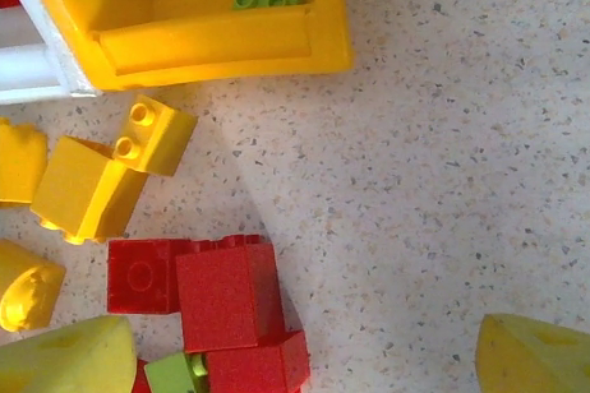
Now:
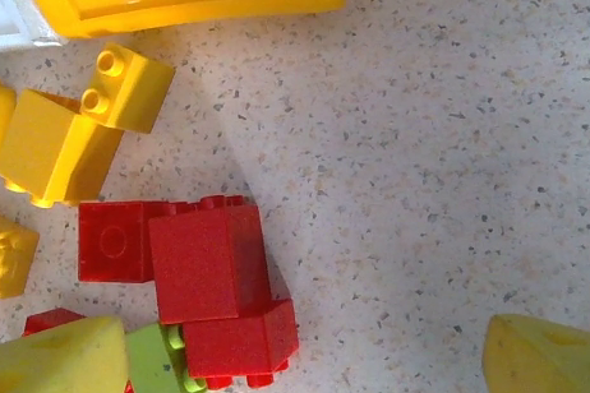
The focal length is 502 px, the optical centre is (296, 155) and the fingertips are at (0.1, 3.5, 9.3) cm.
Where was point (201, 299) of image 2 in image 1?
[222, 329]
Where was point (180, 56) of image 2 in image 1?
[202, 107]
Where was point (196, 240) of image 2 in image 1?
[218, 275]
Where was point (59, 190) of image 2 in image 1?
[91, 228]
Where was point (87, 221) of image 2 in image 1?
[116, 257]
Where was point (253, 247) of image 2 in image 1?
[269, 281]
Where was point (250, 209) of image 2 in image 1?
[266, 247]
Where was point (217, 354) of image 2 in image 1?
[237, 380]
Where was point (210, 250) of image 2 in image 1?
[231, 284]
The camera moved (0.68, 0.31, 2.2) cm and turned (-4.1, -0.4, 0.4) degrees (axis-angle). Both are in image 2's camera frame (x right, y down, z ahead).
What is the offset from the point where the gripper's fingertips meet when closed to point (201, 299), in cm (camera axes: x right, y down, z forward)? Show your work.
Match in image 1: (222, 329)
Lens distortion: small
Corrected for the turn = (222, 329) rotated by (4.1, 0.4, -0.4) degrees = (228, 290)
Parallax in x = 228 - 201 = 27 px
Pixels from centre = 228 - 296 = -68 px
Depth = (focal length × move right - pixels from centre × move ahead) / parallax = (502 × 0.68 - (-68) × 2.2) / 27 = (341.36 - (-149.6)) / 27 = 490.96 / 27 = 18.2 cm
Right of the camera = (x - centre x) × depth / focal length = (201 - 296) × 18.2 / 502 = -3.4 cm
Down from the camera = (y - centre y) × depth / focal length = (299 - 155) × 18.2 / 502 = 5.2 cm
Offset = (right, down, depth) - fingertips = (-3.4, 5.2, 18.2) - (0.1, 3.5, 9.3) = (-3.5, 1.7, 8.9) cm
Would the fingertips close on that exact spot? no
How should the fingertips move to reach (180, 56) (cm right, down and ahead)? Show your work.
Match in image 1: (202, 107)
Lens distortion: small
Corrected for the turn = (202, 107) rotated by (4.1, 0.4, -0.4) degrees = (204, 71)
Parallax in x = 204 - 180 = 24 px
Pixels from centre = 204 - 296 = -92 px
Depth = (focal length × move right - pixels from centre × move ahead) / parallax = (502 × 0.68 - (-92) × 2.2) / 24 = (341.36 - (-202.4)) / 24 = 543.76 / 24 = 22.7 cm
Right of the camera = (x - centre x) × depth / focal length = (180 - 296) × 22.7 / 502 = -5.2 cm
Down from the camera = (y - centre y) × depth / focal length = (56 - 155) × 22.7 / 502 = -4.5 cm
Offset = (right, down, depth) - fingertips = (-5.2, -4.5, 22.7) - (0.1, 3.5, 9.3) = (-5.3, -8.0, 13.4) cm
Would the fingertips close on that exact spot? no
